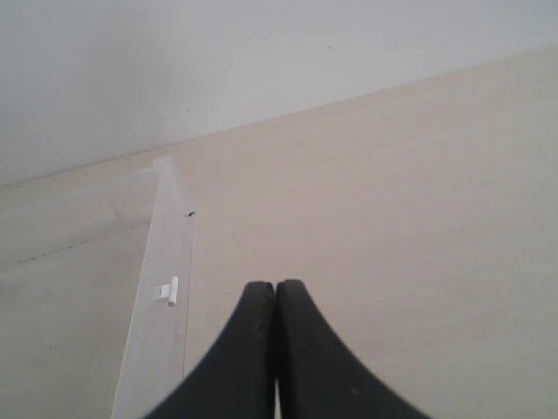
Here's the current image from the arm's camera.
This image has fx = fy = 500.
the depth at the surface at (x=162, y=77), in centimetres?
65.0
quick q: the surface at (x=78, y=194) farther from cam than the surface at (x=114, y=5)? (Y/N)
N.
Estimate how far from the lens the surface at (x=495, y=307) is. Answer in centimetres.
34.6
Verify: the surface at (x=259, y=143) has smaller depth from the camera than the surface at (x=383, y=333). (Y/N)
N.
Distance of the surface at (x=426, y=231) from the lens, in centimetres?
42.5
Measure how far the surface at (x=78, y=194) and the surface at (x=383, y=333) are from each other. Answer in centimetres.
33.1
